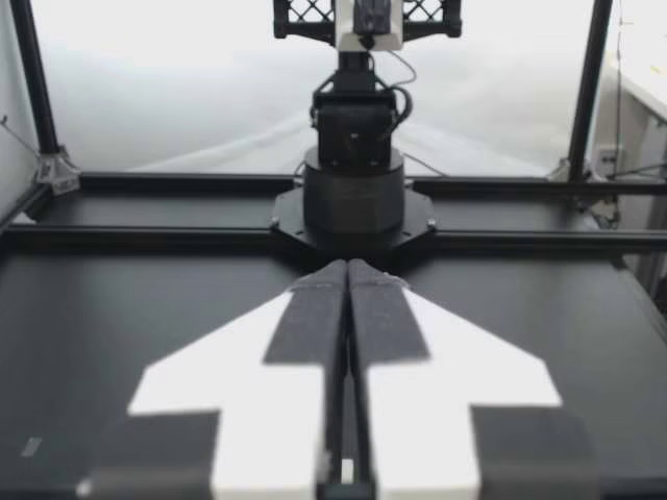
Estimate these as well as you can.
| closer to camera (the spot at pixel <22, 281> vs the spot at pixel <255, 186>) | spot at pixel <22, 281> |
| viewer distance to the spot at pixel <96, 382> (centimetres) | 55.9 |
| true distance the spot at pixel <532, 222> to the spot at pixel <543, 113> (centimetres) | 22.2 |
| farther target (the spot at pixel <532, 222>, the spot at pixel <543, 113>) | spot at pixel <543, 113> |
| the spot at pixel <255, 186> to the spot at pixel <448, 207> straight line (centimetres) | 25.7 |
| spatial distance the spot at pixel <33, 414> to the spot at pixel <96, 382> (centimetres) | 5.3 |
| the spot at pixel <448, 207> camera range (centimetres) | 84.9 |
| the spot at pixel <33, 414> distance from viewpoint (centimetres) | 52.8 |
